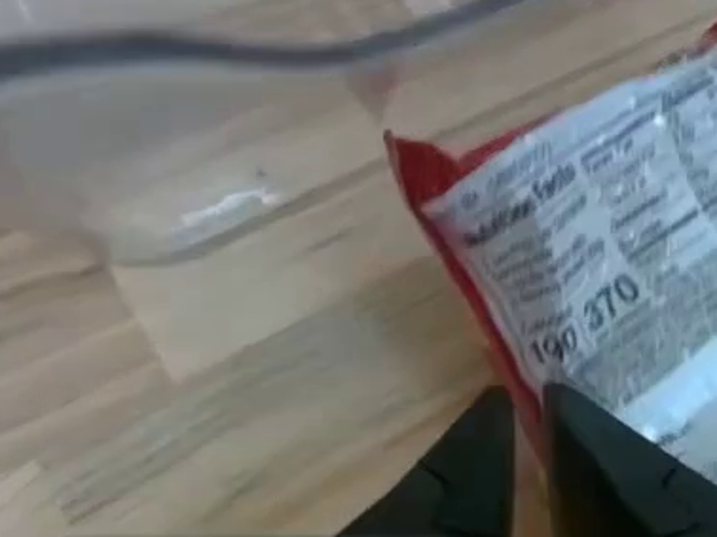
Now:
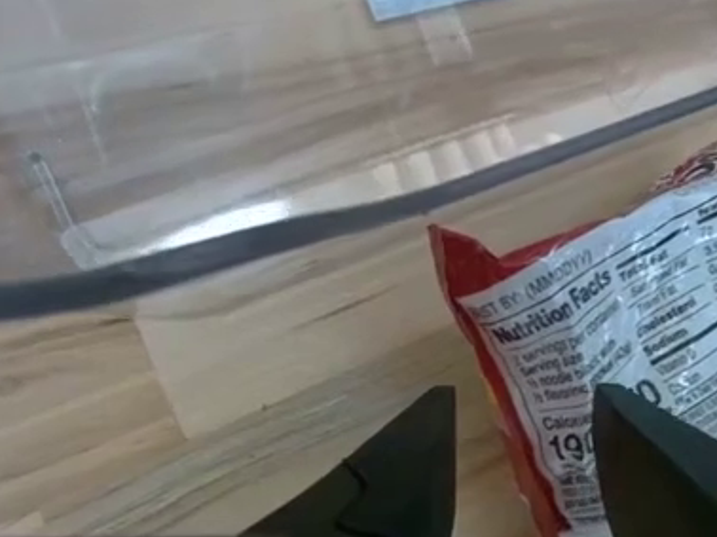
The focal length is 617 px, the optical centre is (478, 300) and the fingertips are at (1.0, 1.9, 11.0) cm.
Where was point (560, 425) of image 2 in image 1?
[538, 327]
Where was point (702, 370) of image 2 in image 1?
[680, 261]
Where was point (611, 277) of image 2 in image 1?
[576, 170]
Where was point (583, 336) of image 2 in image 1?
[551, 232]
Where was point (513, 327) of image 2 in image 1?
[477, 228]
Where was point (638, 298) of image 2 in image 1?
[607, 190]
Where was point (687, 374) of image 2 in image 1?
[665, 266]
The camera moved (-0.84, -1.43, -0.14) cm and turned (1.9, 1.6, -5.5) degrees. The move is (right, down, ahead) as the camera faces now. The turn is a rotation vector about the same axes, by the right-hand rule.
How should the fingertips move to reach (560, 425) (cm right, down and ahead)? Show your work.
In image 1: (538, 327)
Lens distortion: small
Corrected for the turn = (538, 327) rotated by (-1.9, -1.6, 5.5) degrees = (517, 352)
Shift in y = 352 - 425 = -73 px
Pixels from centre = 352 - 300 = 52 px
Depth = (focal length * move down - pixels from centre * move ahead) / shift = (617 * (-1.43) - 52 * (-0.14)) / (-73) = (-882.31 - (-7.28)) / (-73) = -875.03 / (-73) = 12.0 cm
Right of the camera = (x - centre x) * depth / focal length = (560 - 478) * 12.0 / 617 = 1.6 cm
Down from the camera = (y - centre y) * depth / focal length = (425 - 300) * 12.0 / 617 = 2.4 cm
Offset = (right, down, depth) - fingertips = (1.6, 2.4, 12.0) - (1.0, 1.9, 11.0) = (0.6, 0.5, 1.0) cm
Between the fingers? maybe
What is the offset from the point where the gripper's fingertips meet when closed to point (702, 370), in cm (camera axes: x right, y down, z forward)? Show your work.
In image 1: (680, 261)
Lens distortion: small
Corrected for the turn = (680, 261) rotated by (-1.9, -1.6, 5.5) degrees = (663, 300)
Shift in y = 300 - 370 = -70 px
Pixels from centre = 300 - 300 = 0 px
Depth = (focal length * move down - pixels from centre * move ahead) / shift = (617 * (-1.43) - 0 * (-0.14)) / (-70) = (-882.31 - 0) / (-70) = -882.31 / (-70) = 12.6 cm
Right of the camera = (x - centre x) * depth / focal length = (702 - 478) * 12.6 / 617 = 4.6 cm
Down from the camera = (y - centre y) * depth / focal length = (370 - 300) * 12.6 / 617 = 1.4 cm
Offset = (right, down, depth) - fingertips = (4.6, 1.4, 12.6) - (1.0, 1.9, 11.0) = (3.6, -0.5, 1.6) cm
Between the fingers? no
